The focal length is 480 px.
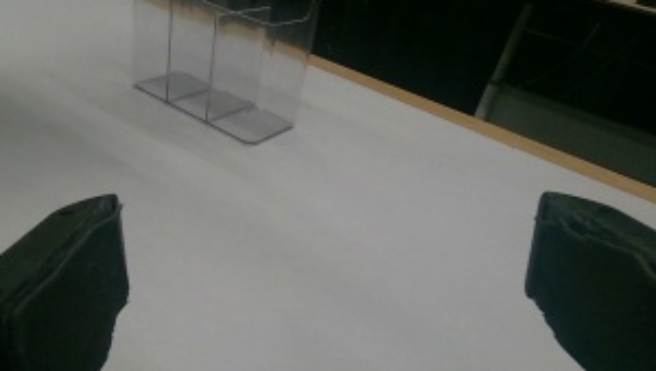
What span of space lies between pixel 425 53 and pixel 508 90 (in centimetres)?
30.8

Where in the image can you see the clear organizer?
(221, 44)

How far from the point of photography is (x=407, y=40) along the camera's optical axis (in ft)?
5.590

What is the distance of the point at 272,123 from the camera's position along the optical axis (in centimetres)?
34.4

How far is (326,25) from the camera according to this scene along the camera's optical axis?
1699mm

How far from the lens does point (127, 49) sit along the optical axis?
17.14 inches

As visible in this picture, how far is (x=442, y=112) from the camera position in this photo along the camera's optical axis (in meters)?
0.541

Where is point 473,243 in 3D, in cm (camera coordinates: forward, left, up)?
(29.5, -8.7, -3.5)

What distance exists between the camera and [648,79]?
1531mm

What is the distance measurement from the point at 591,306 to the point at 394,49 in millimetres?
1742

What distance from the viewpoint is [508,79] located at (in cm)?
167.4

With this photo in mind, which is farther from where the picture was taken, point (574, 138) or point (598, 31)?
point (574, 138)

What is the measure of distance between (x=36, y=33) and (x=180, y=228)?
0.304 metres

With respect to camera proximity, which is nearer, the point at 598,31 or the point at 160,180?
the point at 160,180

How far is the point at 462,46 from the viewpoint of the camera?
1659 mm

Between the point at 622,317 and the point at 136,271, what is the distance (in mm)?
188

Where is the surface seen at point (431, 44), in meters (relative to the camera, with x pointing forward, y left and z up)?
(1.689, -0.357, 0.491)
